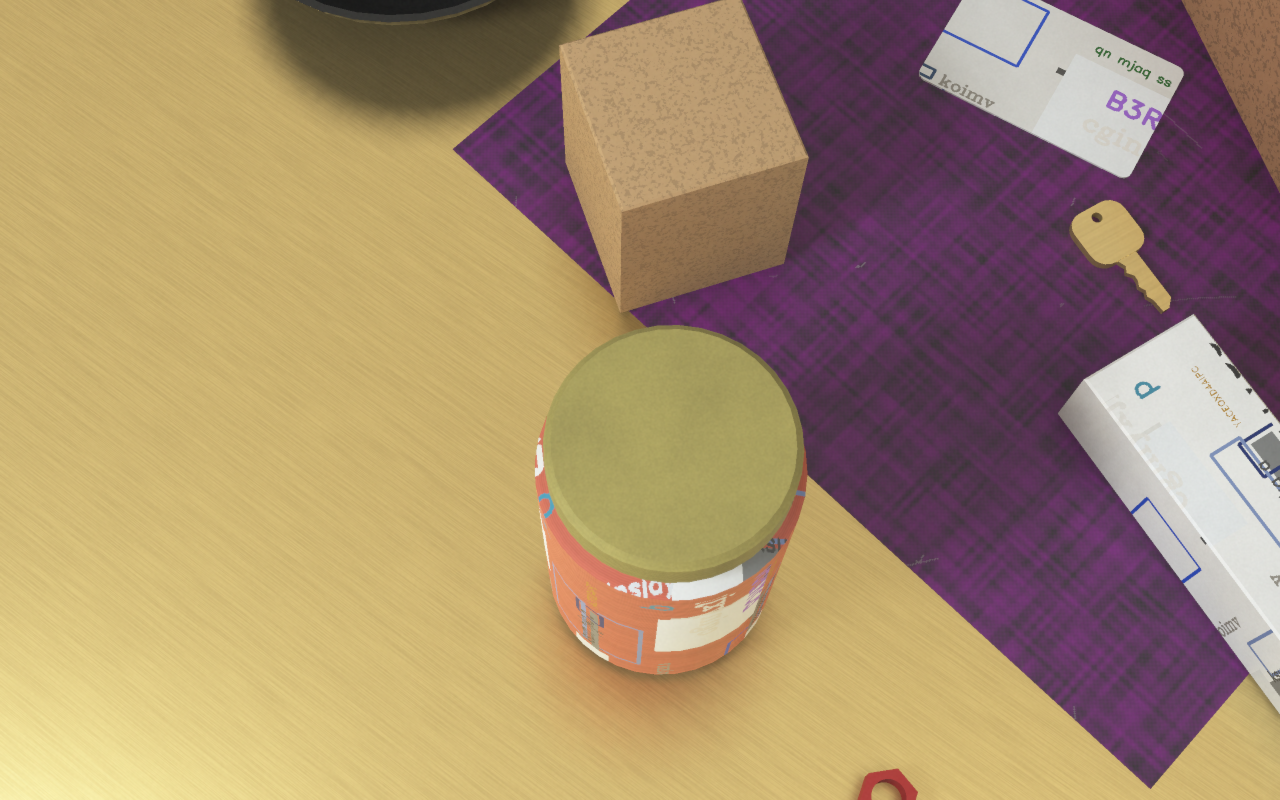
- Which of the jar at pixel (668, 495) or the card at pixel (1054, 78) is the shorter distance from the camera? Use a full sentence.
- Of the jar at pixel (668, 495) and the card at pixel (1054, 78), the camera is closer to the jar.
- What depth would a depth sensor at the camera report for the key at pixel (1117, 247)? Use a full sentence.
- The range from the camera to the key at pixel (1117, 247) is 55.9 centimetres.
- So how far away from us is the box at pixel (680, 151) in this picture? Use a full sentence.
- The box at pixel (680, 151) sits 48.6 centimetres from the camera.
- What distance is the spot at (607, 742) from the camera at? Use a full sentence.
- The camera's distance to the spot at (607, 742) comes out to 49.9 centimetres.
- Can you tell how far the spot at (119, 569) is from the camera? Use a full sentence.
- In this image, the depth of the spot at (119, 569) is roughly 51.6 centimetres.
